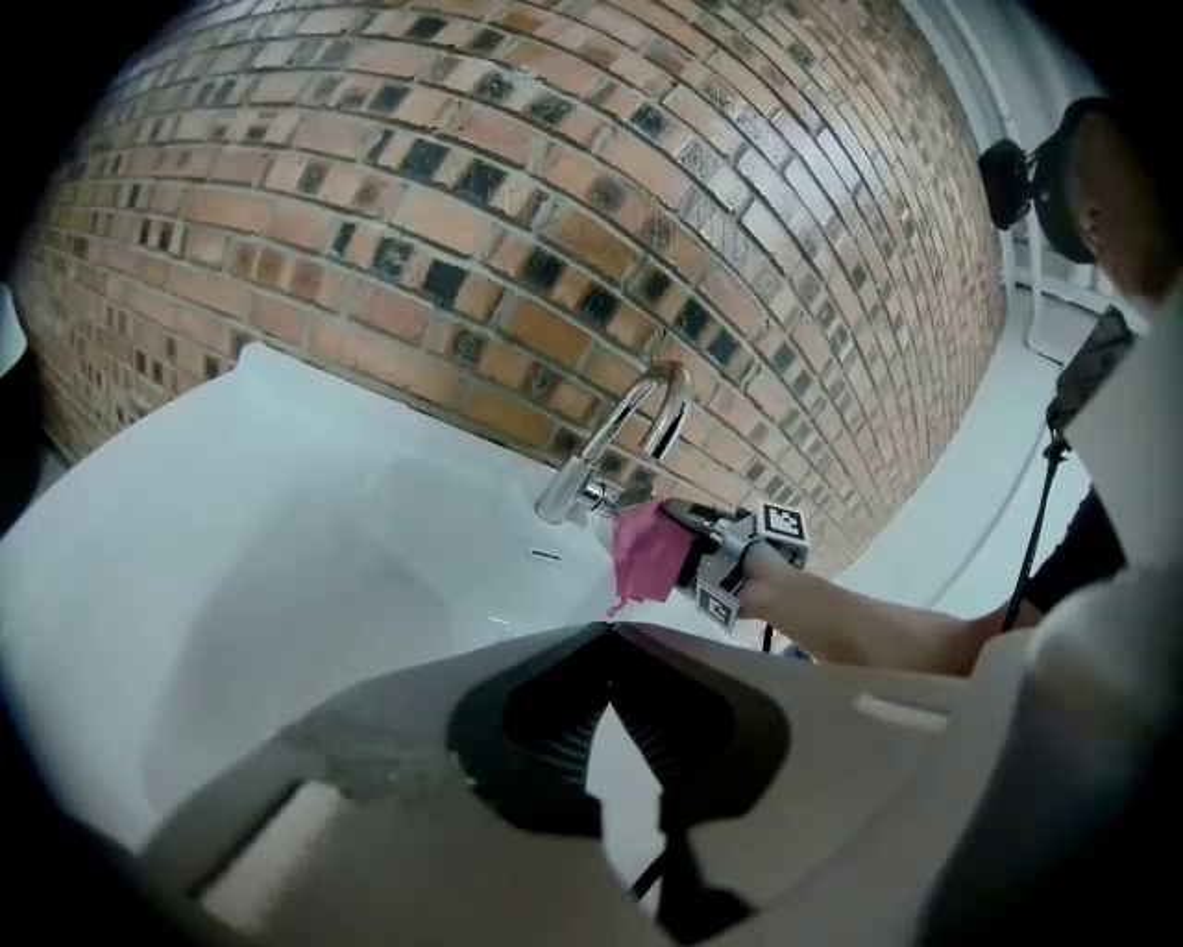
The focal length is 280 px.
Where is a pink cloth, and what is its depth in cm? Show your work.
Pixel: (651, 548)
Edges: (649, 600), (653, 504)
Apparent size = sqrt((653 - 649)**2 + (600 - 504)**2) = 96 px
Real size ~ 13.2 cm
Depth = focal length * real size / apparent size = 280 * 13.2 / 96 = 38.5 cm
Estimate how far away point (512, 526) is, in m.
0.36
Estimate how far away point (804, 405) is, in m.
0.46
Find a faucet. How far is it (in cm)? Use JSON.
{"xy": [573, 485], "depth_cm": 36.9}
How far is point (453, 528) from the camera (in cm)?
31.2
